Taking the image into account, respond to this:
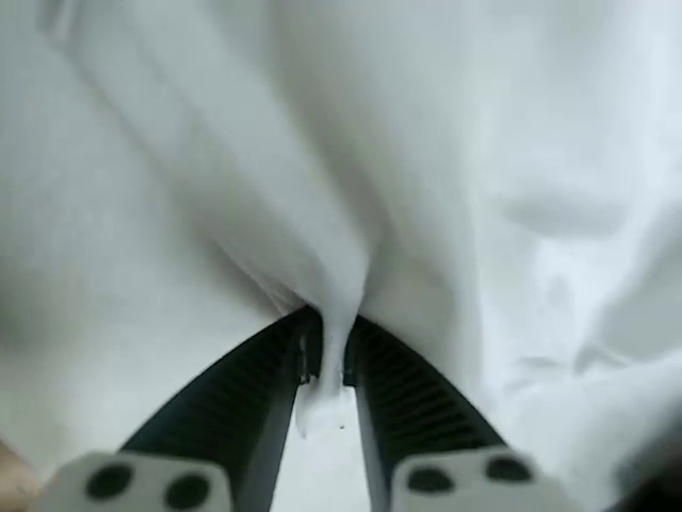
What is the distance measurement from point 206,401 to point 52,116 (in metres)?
0.065

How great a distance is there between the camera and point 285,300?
0.384 ft

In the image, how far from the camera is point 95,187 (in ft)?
0.338

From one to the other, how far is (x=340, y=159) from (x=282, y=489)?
0.097m

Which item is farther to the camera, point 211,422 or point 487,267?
point 487,267

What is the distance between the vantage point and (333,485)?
0.465ft

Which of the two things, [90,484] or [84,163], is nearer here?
[90,484]

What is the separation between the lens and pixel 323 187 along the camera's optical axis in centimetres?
10.7

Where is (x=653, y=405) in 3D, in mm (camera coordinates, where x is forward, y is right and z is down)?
(141, 89, 44)

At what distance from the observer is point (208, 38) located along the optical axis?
9.4 cm

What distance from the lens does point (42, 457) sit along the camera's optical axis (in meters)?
0.129

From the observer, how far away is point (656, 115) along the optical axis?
0.353 feet

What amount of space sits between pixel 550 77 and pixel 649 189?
0.037 meters

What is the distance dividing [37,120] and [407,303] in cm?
9.0

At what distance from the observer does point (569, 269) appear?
12.0 centimetres

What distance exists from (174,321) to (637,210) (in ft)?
0.376

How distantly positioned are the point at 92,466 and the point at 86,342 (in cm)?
5.1

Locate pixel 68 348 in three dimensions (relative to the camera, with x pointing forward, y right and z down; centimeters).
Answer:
(11.7, -6.8, 2.2)

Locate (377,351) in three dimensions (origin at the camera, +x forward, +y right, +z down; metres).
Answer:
(0.113, 0.006, 0.022)

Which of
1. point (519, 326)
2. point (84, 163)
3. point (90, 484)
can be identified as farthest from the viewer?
point (519, 326)

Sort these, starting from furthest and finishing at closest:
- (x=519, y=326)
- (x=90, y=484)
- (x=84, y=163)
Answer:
(x=519, y=326)
(x=84, y=163)
(x=90, y=484)

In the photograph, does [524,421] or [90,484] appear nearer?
[90,484]

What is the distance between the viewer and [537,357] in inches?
5.11
